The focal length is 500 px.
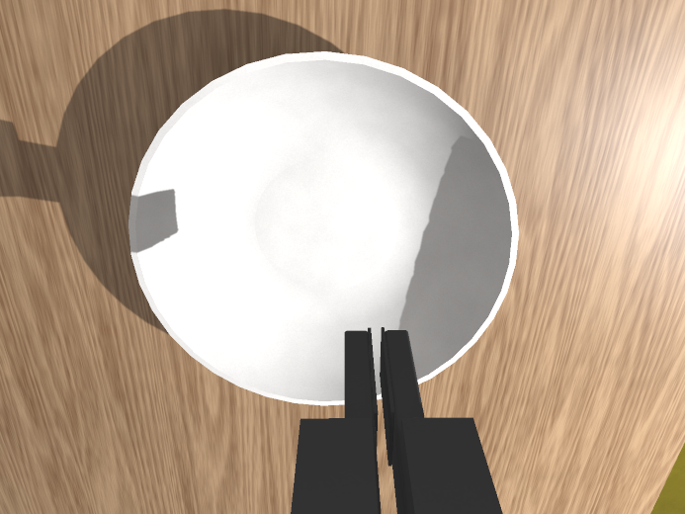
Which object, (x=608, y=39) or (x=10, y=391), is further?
(x=10, y=391)

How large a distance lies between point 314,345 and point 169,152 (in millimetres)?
128

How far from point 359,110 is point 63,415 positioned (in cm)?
27.3

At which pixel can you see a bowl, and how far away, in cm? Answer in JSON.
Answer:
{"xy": [321, 222], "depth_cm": 25.9}

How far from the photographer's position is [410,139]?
0.23 m

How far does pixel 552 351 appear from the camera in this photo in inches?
11.77

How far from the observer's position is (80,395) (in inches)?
12.49

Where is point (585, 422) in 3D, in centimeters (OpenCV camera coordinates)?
(15.8, 10.7, 32.4)

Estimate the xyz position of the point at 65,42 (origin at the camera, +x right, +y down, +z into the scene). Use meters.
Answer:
(-0.124, -0.097, 0.225)

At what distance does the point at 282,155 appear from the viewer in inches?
9.57

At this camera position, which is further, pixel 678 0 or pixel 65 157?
pixel 65 157

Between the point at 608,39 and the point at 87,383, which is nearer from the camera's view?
the point at 608,39

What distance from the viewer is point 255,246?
0.870 ft

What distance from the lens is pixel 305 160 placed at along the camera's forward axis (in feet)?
0.80

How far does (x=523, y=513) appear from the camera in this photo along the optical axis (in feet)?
1.19

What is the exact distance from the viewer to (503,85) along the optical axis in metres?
0.23

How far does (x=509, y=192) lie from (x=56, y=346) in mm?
270

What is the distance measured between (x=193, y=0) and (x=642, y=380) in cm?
32.5
